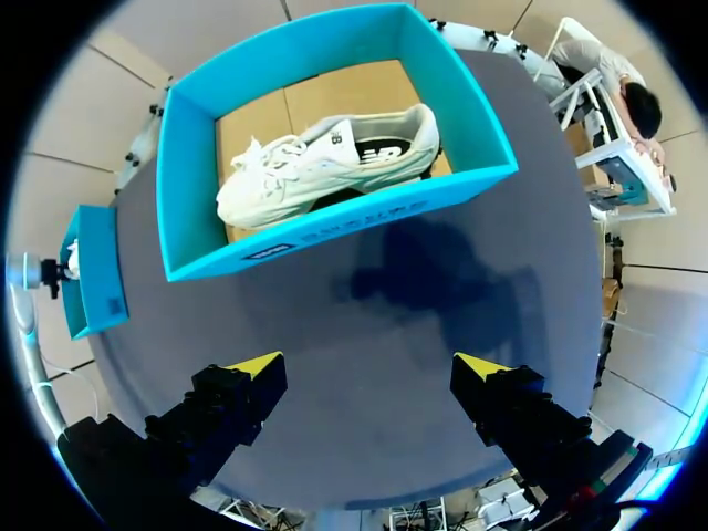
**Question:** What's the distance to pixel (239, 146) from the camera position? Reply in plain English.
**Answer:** The photo places pixel (239, 146) at a depth of 30.3 centimeters.

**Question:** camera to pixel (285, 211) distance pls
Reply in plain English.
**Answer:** Pixel (285, 211) has a depth from the camera of 25.4 centimeters.

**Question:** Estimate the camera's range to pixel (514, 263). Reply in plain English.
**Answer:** The depth at pixel (514, 263) is 31.2 centimeters.

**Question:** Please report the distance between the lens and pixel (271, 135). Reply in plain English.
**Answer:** In camera coordinates, pixel (271, 135) has a depth of 30.2 centimeters.

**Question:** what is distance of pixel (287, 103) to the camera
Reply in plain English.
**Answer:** The depth of pixel (287, 103) is 29.7 centimeters.

